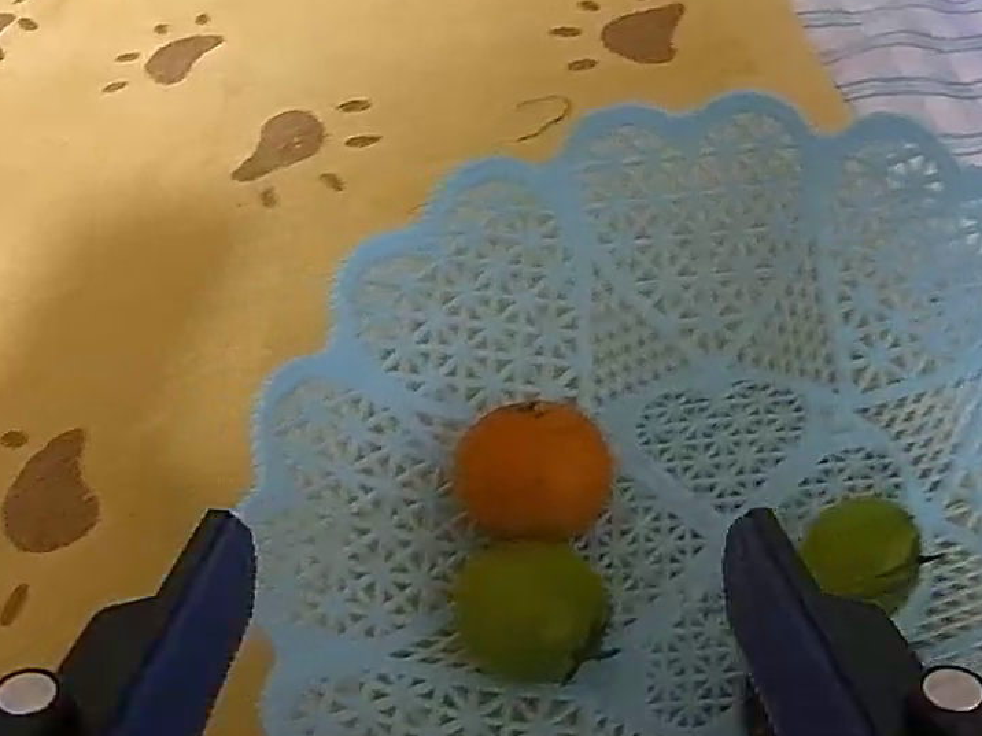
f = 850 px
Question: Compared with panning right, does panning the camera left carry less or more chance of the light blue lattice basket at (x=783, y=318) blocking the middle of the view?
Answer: less

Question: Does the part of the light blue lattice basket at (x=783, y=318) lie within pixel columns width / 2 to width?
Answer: yes

